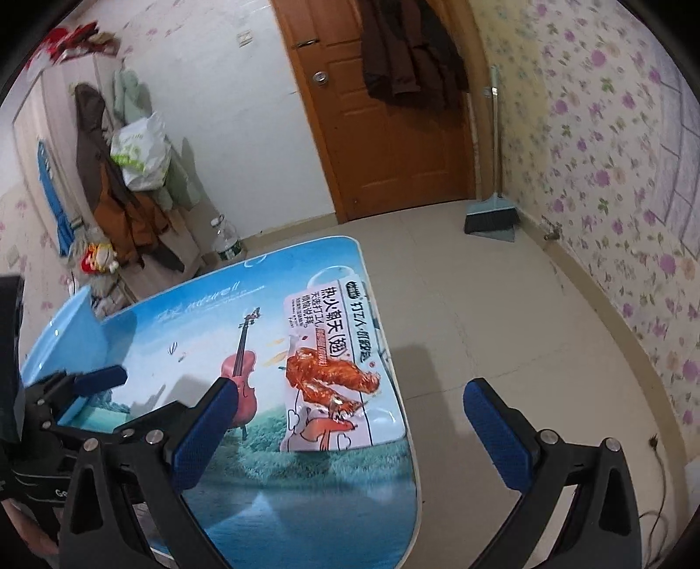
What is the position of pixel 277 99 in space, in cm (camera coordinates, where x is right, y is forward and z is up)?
(-39.1, 109.6, 107.5)

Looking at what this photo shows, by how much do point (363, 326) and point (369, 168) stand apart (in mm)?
1428

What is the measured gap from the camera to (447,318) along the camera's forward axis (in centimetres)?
91.7

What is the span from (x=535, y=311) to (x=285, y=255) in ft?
2.984

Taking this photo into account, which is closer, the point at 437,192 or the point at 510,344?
the point at 510,344

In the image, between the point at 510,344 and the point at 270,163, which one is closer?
the point at 510,344

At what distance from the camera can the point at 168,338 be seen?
27.5 cm

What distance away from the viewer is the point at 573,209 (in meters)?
0.755

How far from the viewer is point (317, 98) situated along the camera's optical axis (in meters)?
1.112

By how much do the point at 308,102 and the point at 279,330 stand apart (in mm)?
1398

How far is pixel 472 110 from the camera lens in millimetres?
1117

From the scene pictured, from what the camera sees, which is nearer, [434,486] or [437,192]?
[434,486]

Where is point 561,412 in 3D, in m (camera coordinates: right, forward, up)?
(0.609, 0.545, -0.325)

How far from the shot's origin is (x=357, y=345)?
196mm

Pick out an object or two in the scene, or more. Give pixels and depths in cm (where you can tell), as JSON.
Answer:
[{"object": "bag", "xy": [140, 153]}, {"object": "wooden door", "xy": [394, 131], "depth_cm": 126.0}]

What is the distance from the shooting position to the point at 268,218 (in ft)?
5.169

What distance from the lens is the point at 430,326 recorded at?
912 mm

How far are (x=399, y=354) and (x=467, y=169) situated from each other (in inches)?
49.74
